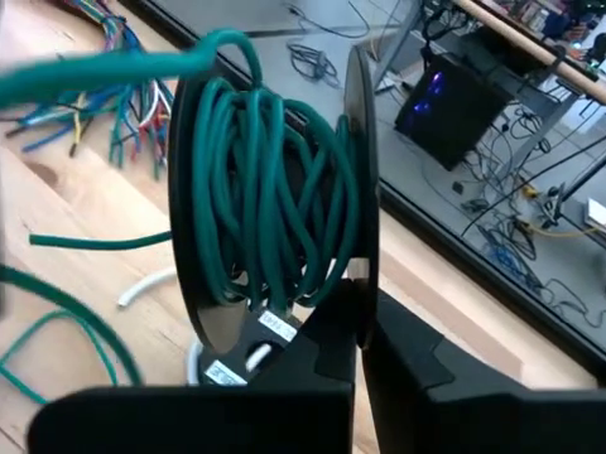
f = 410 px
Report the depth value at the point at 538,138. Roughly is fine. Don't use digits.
Two hundred twenty-six centimetres
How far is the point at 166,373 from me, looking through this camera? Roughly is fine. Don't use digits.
Twenty-two centimetres
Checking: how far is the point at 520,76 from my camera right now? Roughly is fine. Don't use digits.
Two hundred eight centimetres
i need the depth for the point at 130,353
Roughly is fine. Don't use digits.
Twenty-two centimetres
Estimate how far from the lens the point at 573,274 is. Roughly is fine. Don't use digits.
Two hundred eleven centimetres
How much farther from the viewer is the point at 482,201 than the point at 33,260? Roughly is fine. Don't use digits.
Two hundred centimetres
